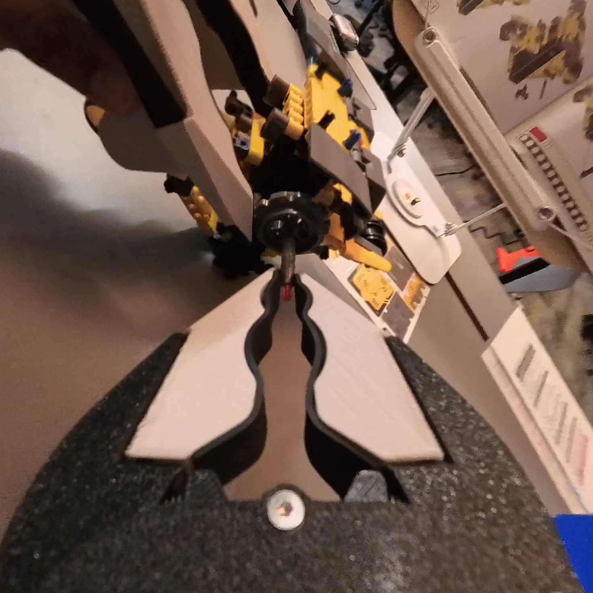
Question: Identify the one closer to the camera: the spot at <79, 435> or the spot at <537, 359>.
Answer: the spot at <79, 435>

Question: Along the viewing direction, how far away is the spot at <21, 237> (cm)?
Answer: 17.1 cm

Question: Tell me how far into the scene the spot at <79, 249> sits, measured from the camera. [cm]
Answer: 18.6 cm

